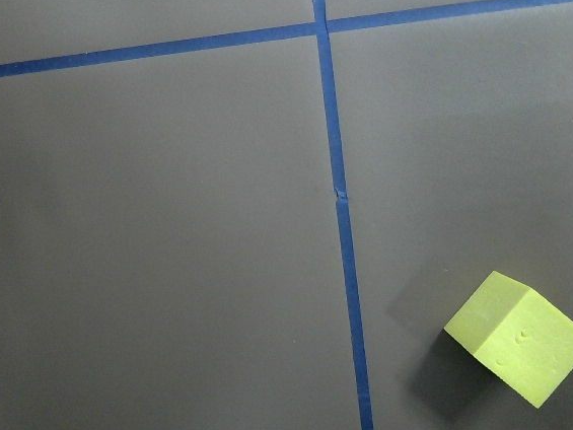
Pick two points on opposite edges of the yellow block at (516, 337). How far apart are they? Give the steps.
Physical size ≈ 6.1 cm
Opposite edges: (491, 369), (547, 301)
Size in pixels = sqrt((547 - 491)^2 + (369 - 301)^2) = 88 px
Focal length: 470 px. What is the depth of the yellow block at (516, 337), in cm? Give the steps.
Distance from the camera = focal length * physical size / size in pixels = 470 * 6.1 / 88 = 32.6 cm
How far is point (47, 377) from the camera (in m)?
0.397
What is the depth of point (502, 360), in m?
0.318
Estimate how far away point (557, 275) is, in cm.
38.0
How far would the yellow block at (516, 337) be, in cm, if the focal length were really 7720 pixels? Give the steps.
Distance from the camera = focal length * physical size / size in pixels = 7720 * 6.1 / 88 = 535.1 cm
